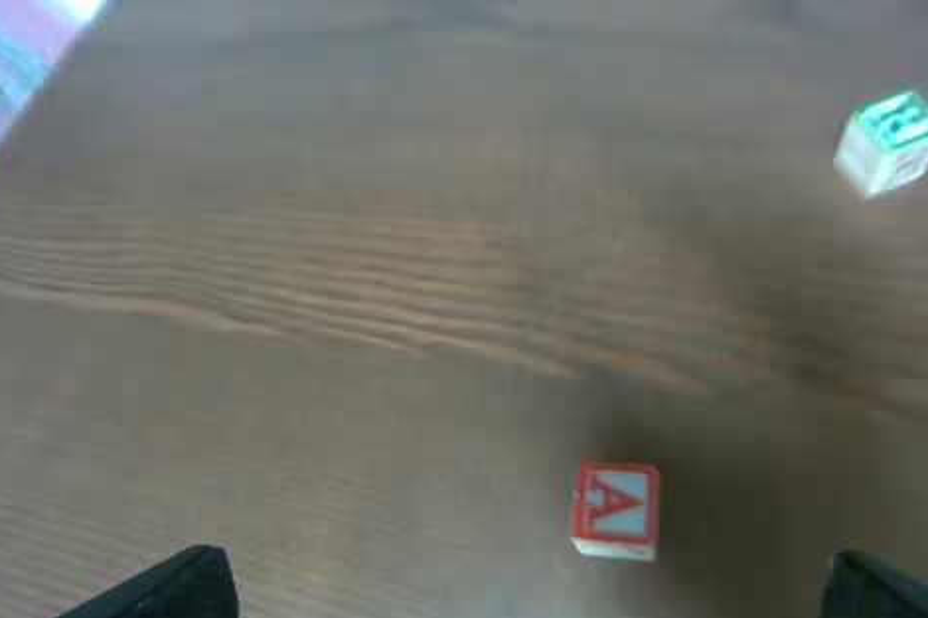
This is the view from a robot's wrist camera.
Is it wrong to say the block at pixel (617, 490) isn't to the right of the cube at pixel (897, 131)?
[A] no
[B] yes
[A] no

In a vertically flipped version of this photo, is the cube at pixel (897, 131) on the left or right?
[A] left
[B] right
[B] right

